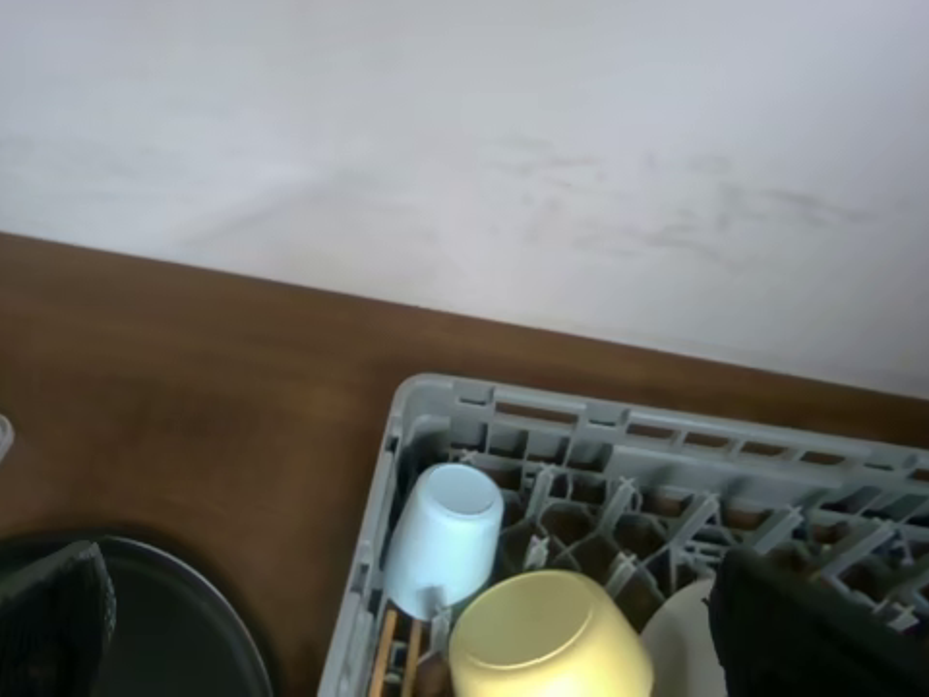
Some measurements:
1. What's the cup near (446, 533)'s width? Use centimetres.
I'd put it at 6.5cm.
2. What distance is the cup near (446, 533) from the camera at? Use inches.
It's about 15.0in away.
